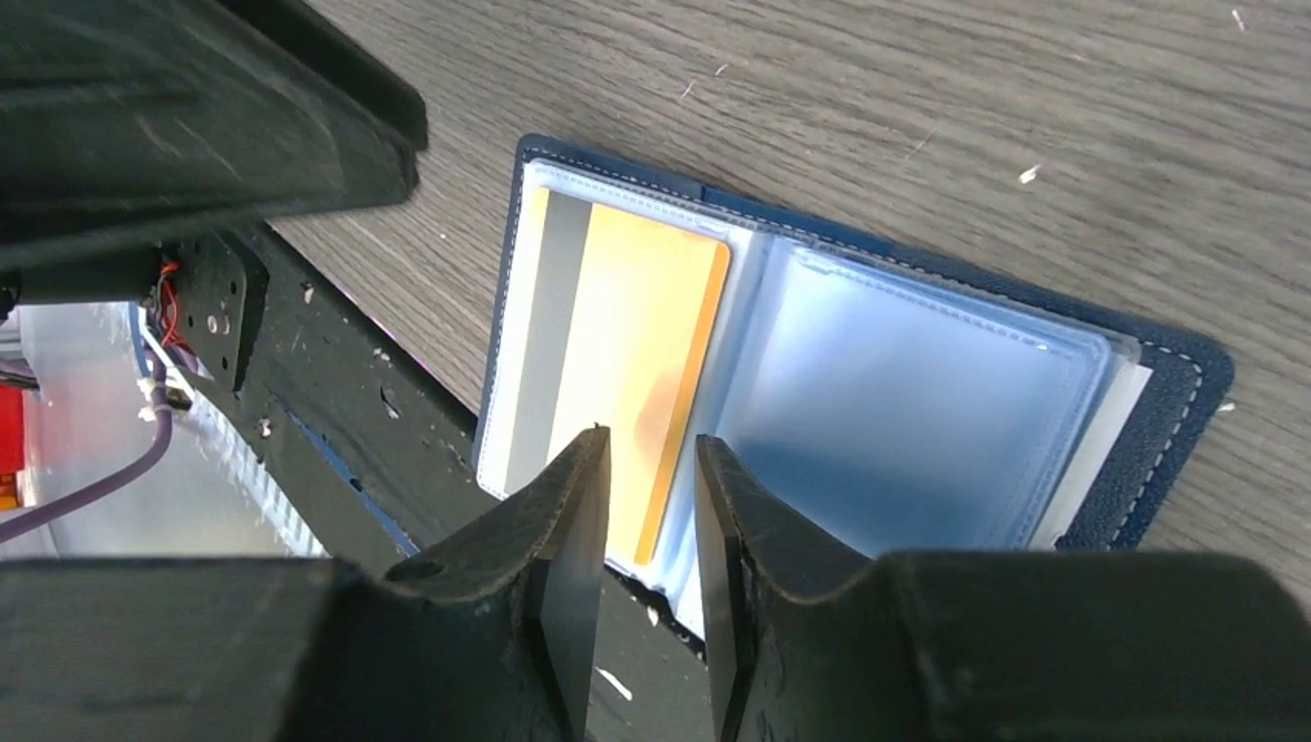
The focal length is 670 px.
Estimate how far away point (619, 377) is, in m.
0.162
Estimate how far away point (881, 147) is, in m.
0.132
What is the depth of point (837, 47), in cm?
13.5
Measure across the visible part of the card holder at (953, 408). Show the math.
True span ≈ 14.8 cm
Opposite edges: (494, 344), (1137, 540)
Span in pixels = √((1137 - 494)² + (540 - 344)²) = 672 px
